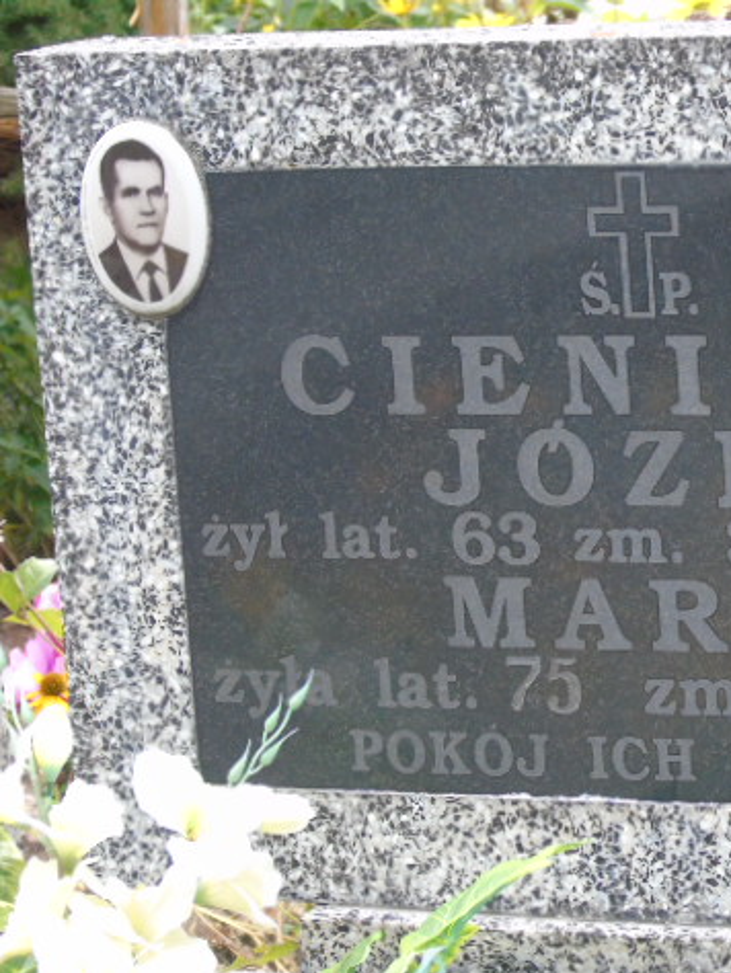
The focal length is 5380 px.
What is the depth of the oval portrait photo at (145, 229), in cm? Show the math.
Edge pixels: (145, 120), (144, 316)
Physical size ~ 11.5 cm
Apparent size = sqrt((145 - 144)**2 + (316 - 120)**2) = 196 px
Distance from the camera = focal length * physical size / apparent size = 5380 * 11.5 / 196 = 315.7 cm
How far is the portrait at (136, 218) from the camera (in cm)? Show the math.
Edge pixels: (145, 121), (145, 317)
Physical size ~ 11.5 cm
Apparent size = 317 - 121 = 196 px
Distance from the camera = focal length * physical size / apparent size = 5380 * 11.5 / 196 = 315.7 cm
